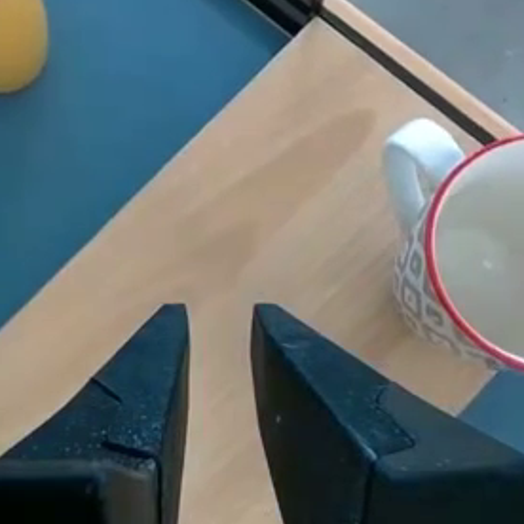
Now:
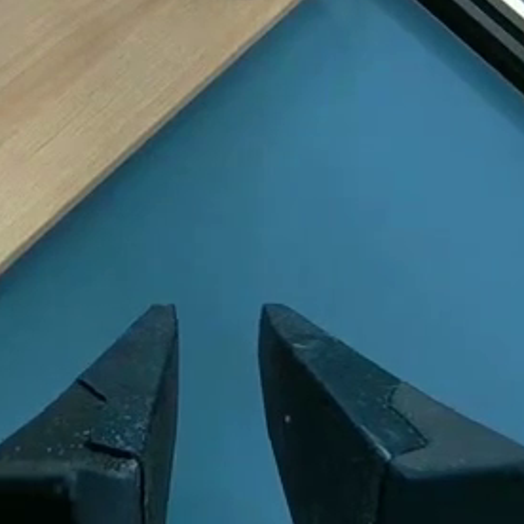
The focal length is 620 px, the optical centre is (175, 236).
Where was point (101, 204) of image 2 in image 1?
hidden
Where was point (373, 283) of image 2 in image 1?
out of view
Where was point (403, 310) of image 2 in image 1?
out of view
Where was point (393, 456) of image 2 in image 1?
on the gripper
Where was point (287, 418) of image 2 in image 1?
on the gripper
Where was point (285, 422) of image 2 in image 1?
on the gripper
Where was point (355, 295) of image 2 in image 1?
out of view
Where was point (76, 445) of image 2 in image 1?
on the gripper
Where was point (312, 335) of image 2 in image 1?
on the gripper
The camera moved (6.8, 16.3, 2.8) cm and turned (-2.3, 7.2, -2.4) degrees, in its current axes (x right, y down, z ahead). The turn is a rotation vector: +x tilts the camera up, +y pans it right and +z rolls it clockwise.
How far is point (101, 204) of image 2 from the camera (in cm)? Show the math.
Match in image 1: hidden, so can't triangulate
Depth: about 32.7 cm
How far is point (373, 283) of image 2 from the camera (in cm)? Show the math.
Match in image 1: out of view, so can't triangulate
Depth: about 31.5 cm
